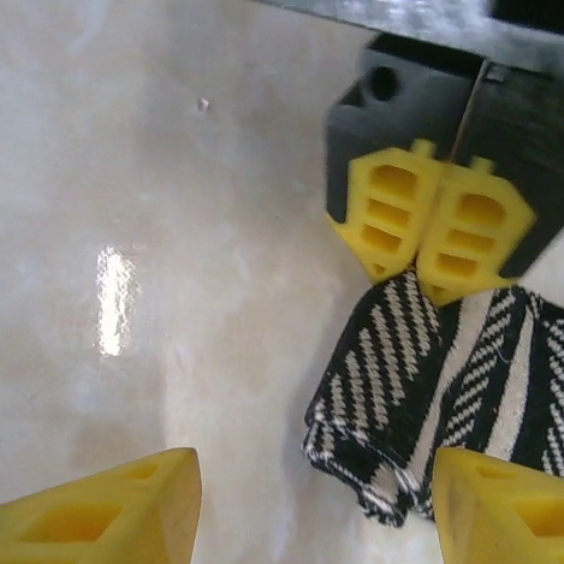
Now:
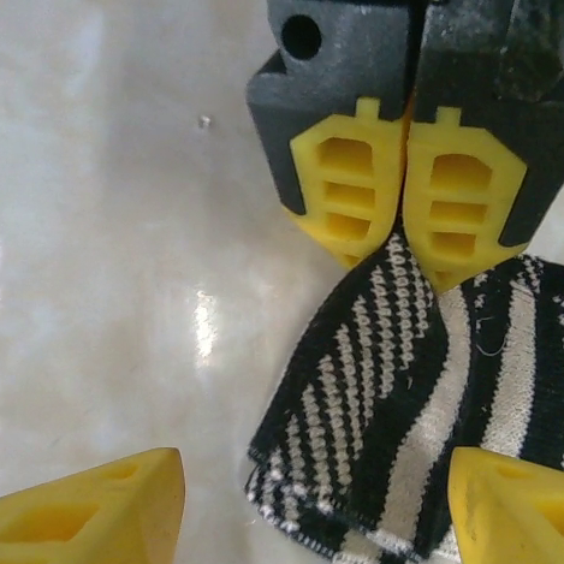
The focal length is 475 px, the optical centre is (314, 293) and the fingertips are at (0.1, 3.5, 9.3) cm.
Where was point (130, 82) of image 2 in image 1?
[135, 53]
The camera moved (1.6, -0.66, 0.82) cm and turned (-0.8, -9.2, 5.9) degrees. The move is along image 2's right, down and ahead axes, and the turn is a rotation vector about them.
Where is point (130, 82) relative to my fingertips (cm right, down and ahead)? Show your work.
In image 1: (135, 53)
Lens distortion: small
With the camera's turn undone = (135, 53) rotated by (0.8, 9.2, -5.9) degrees = (194, 72)
Parallax in x = 194 - 130 = 64 px
Pixels from centre = 194 - 314 = -120 px
Depth = (focal length * move right - pixels from centre * move ahead) / parallax = (475 * 1.6 - (-120) * 0.82) / 64 = (760 - (-98.4)) / 64 = 858.4 / 64 = 13.4 cm
Right of the camera = (x - centre x) * depth / focal length = (130 - 314) * 13.4 / 475 = -5.2 cm
Down from the camera = (y - centre y) * depth / focal length = (82 - 293) * 13.4 / 475 = -6.0 cm
From the fingertips = (right, down, depth) - fingertips = (-5.2, -6.0, 13.4) - (0.1, 3.5, 9.3) = (-5.3, -9.5, 4.1) cm
If I closed now, would that point be between the fingertips? no
